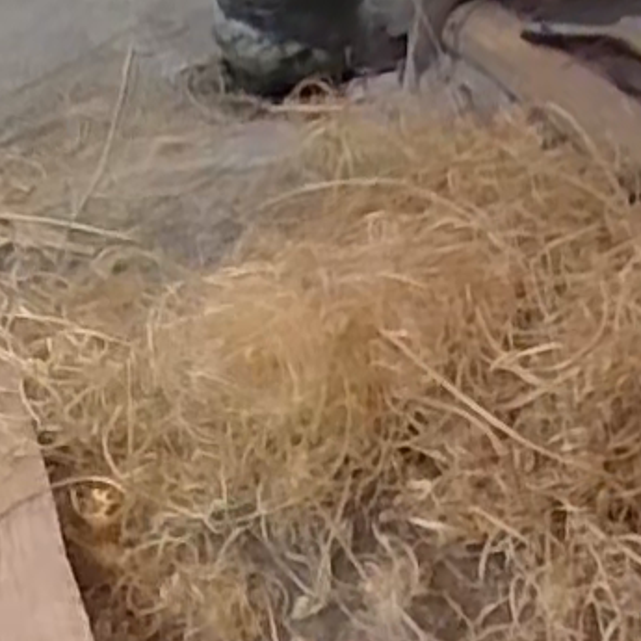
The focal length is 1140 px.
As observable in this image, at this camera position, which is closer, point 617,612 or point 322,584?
point 617,612

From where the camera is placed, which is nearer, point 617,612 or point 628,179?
point 617,612

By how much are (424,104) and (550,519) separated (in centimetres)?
61.6

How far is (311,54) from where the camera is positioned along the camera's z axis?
167.0cm

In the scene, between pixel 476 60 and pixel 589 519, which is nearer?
pixel 589 519

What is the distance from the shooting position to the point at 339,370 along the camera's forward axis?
3.306ft

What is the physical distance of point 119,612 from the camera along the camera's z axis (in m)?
0.893

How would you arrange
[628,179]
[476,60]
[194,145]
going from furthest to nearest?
[194,145], [476,60], [628,179]

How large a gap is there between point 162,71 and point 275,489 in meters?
0.898

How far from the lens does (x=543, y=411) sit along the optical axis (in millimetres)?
947

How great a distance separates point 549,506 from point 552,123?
425mm

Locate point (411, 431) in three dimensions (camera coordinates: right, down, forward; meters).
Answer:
(0.081, 0.099, 1.009)

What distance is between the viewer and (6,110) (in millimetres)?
1623

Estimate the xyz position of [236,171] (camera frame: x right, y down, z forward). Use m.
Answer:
(-0.104, -0.186, 1.427)

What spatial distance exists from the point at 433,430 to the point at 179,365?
0.231 meters

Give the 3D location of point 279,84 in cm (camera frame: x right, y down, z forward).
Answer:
(-6.2, -35.5, 172.2)

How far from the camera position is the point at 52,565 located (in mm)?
857

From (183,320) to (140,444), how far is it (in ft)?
0.391

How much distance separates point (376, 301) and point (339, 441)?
0.132 meters

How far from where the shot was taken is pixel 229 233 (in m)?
1.323

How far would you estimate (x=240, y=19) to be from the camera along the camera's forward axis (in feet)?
5.175

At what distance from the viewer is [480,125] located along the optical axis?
1.158 metres

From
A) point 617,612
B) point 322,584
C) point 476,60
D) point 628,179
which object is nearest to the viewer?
point 617,612
